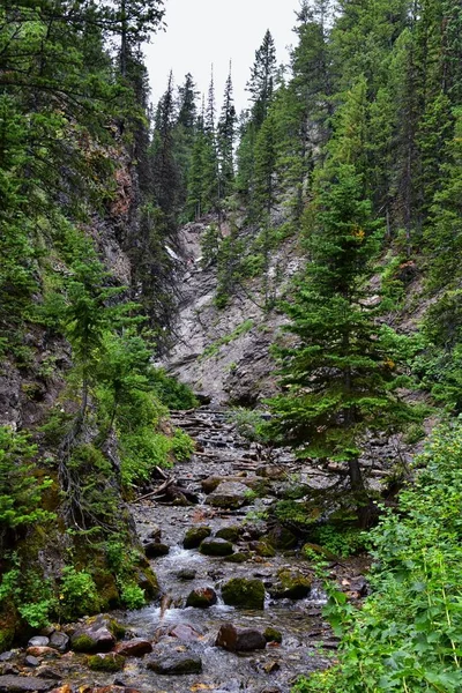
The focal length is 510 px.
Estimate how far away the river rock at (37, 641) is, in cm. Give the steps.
Endpoints: (28, 641), (49, 641)
Real size ≈ 26.3 cm
Apparent size = 49 − 28 = 21 px
Depth = focal length × real size / apparent size = 510 × 26.3 / 21 = 638.7 cm
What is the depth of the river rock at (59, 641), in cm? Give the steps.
Endpoints: (60, 631), (60, 652)
Real size ≈ 27.1 cm
Apparent size = 652 − 631 = 21 px
Depth = focal length × real size / apparent size = 510 × 27.1 / 21 = 658.1 cm
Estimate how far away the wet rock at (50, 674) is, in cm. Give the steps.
Endpoints: (36, 673), (62, 677)
Real size ≈ 29.4 cm
Apparent size = √((62 − 36)² + (677 − 673)²) = 26 px
Depth = focal length × real size / apparent size = 510 × 29.4 / 26 = 576.7 cm
